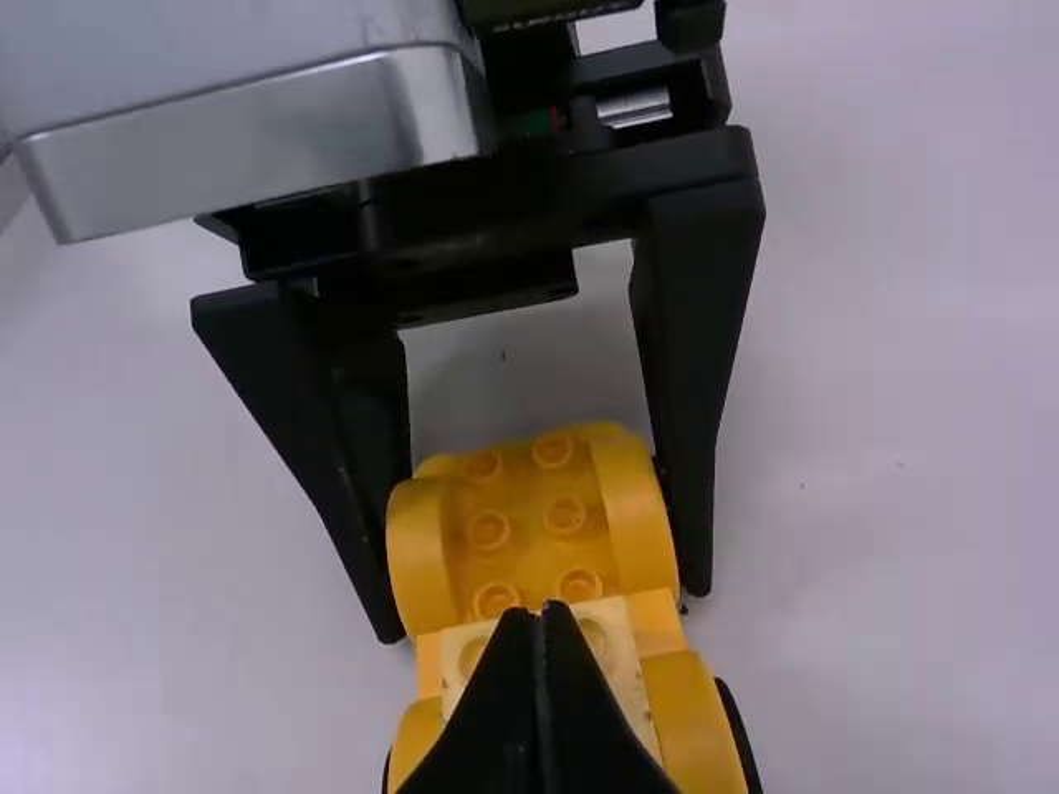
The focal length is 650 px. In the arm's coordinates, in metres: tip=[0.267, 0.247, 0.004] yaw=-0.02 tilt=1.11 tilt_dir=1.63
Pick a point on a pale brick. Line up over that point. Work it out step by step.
Pale brick: pixel (621, 636)
Going straight down, the gripper lands at: (571, 711)
Error right in the picture ≈ 0.013 m
Error up in the picture ≈ 0.004 m
Picture right, in the arm's axes = (cos(yaw), sin(yaw)) = (cos(-0.02), sin(-0.02)) = (1.000, -0.020)
Picture up, in the arm's axes = (-sin(yaw), cos(yaw)) = (0.020, 1.000)
Move = error right · picture right + error up · picture up = 0.013 · (1.000, -0.020) + 0.004 · (0.020, 1.000) = (0.013, 0.004) m
Goal = tip + move = (0.267, 0.247) + (0.013, 0.004) = (0.280, 0.251) m
Distance to move = √(0.013² + 0.004²) = 0.014 m
Lined up before the move (within 0.02 m)? 0.014 < 0.02, so yes
